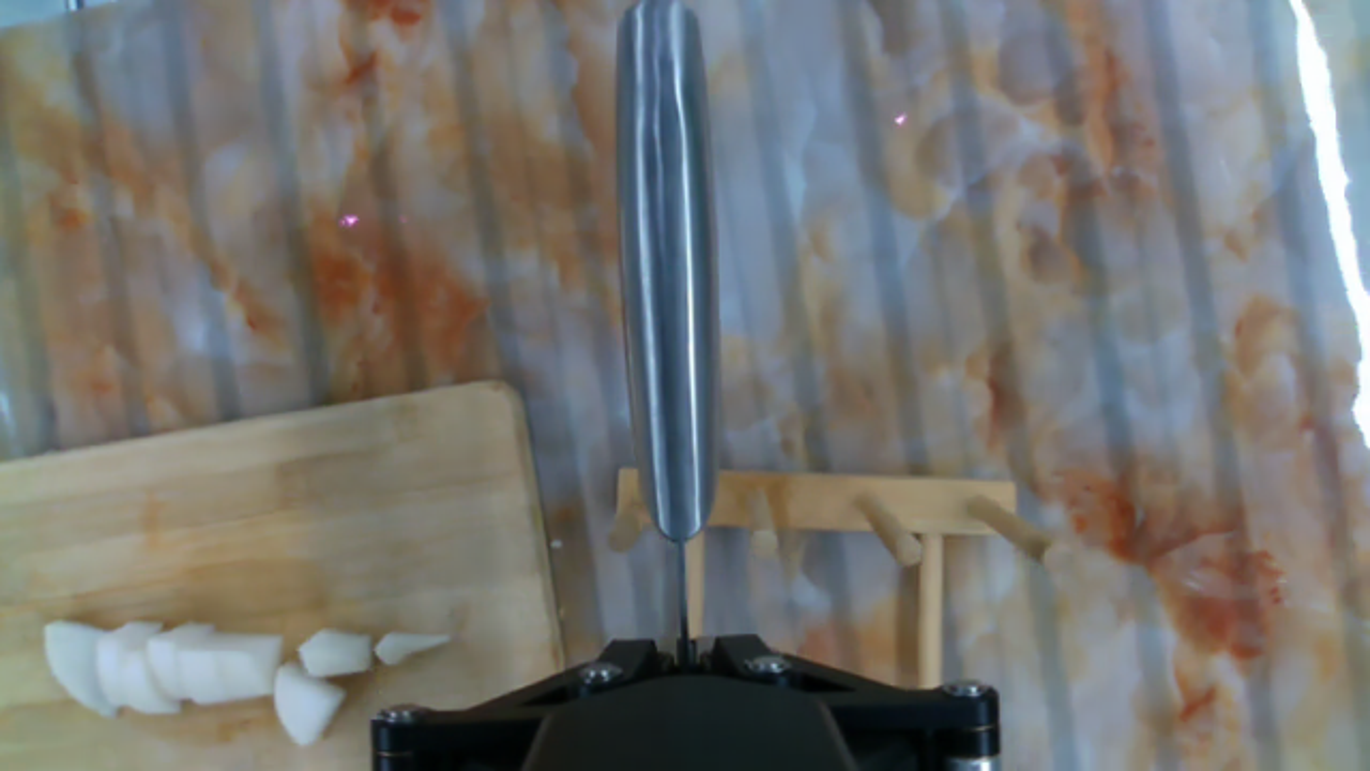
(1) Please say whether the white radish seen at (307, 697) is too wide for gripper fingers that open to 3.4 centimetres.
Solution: No
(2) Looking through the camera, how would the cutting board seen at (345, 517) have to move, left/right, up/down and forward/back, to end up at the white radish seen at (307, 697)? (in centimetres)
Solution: Left by 1.0 centimetres, down by 6.8 centimetres, back by 1.4 centimetres
